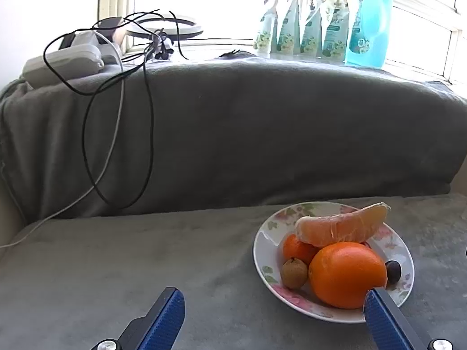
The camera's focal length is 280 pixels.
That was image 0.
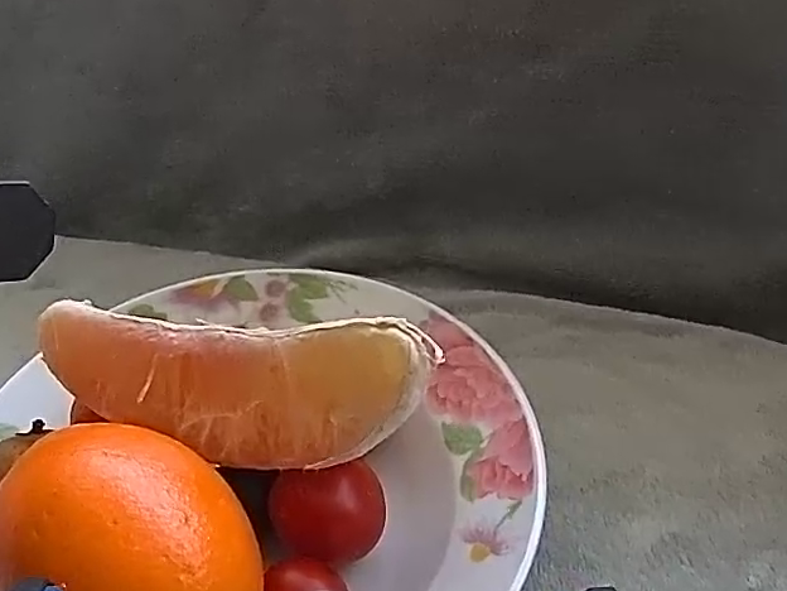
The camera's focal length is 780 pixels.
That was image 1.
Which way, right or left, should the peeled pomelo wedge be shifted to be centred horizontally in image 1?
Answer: right
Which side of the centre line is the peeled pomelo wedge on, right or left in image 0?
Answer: right
